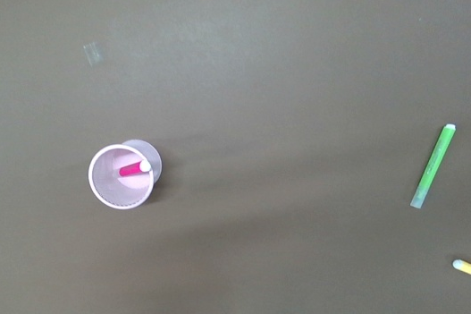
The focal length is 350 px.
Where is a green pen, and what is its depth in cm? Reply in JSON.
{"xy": [448, 131], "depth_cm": 50.0}
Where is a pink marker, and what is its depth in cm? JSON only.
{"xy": [142, 167], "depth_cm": 45.3}
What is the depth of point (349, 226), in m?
0.564
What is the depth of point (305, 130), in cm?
52.8
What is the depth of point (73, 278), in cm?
63.0
